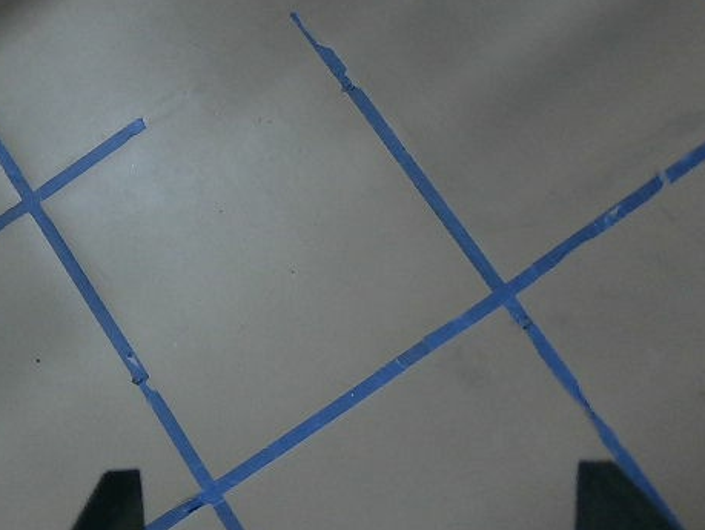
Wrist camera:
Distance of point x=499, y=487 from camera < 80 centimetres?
Yes
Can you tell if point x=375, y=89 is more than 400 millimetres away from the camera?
Yes
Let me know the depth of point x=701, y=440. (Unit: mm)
The camera is 482 millimetres from point x=701, y=440.
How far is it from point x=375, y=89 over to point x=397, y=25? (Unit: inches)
I'd say 1.9 inches.
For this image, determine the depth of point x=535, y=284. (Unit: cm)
49.1 centimetres.
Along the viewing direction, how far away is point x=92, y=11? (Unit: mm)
I'd say 514 millimetres.
